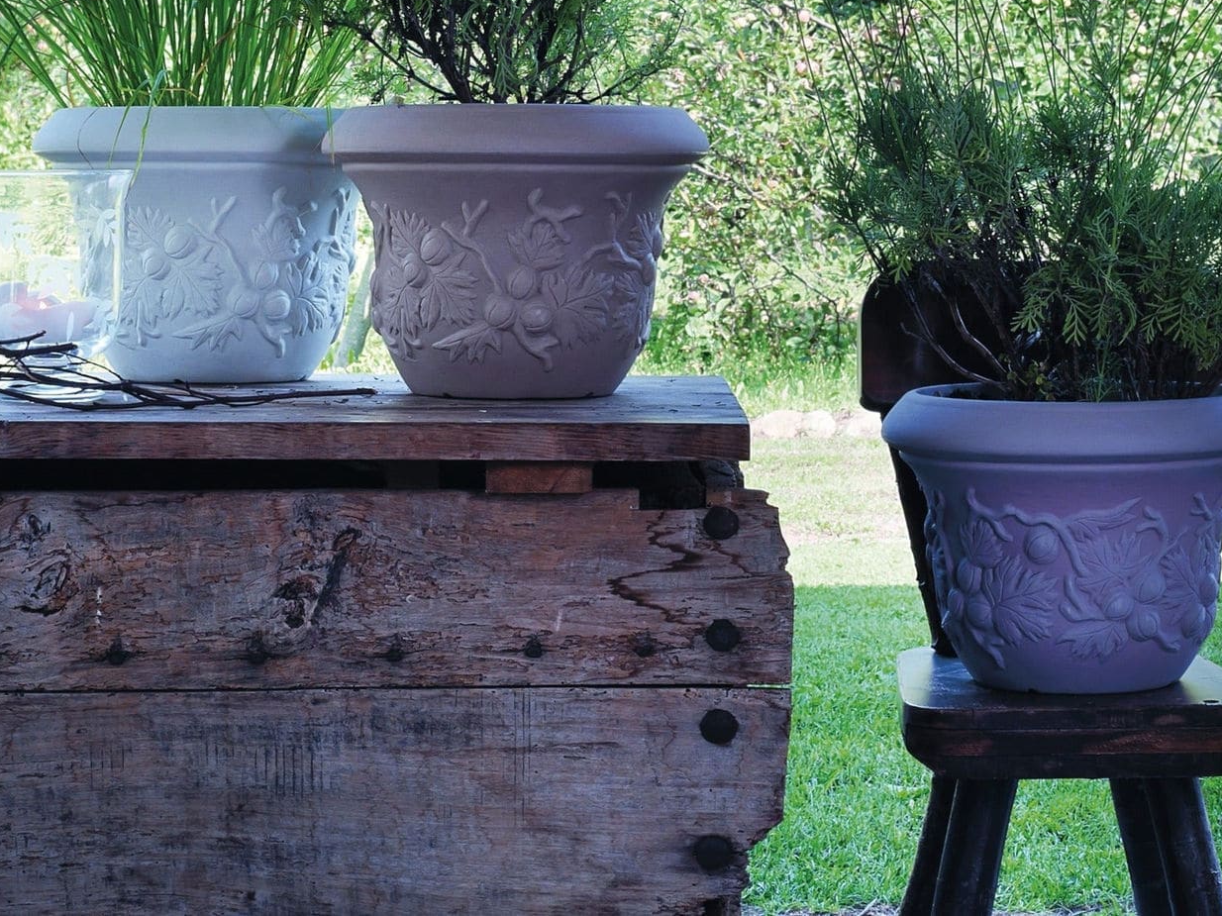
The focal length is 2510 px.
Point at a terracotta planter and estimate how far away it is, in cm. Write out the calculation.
Position in the image: (516, 239)
Edge pixels: (376, 251), (659, 230)
Size in the image = √((659 - 376)² + (251 - 230)²) = 284 px
Real size ≈ 30.1 cm
Distance from the camera = focal length × real size / size in the image = 2510 × 30.1 / 284 = 266.0 cm
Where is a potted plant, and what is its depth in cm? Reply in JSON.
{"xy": [1051, 220], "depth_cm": 260.5}
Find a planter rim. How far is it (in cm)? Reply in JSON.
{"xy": [1076, 426], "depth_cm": 248.3}
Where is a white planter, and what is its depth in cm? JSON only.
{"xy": [1076, 529], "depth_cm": 250.7}
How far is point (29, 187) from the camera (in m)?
2.91
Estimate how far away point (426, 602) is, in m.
2.50
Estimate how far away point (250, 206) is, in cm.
280.7
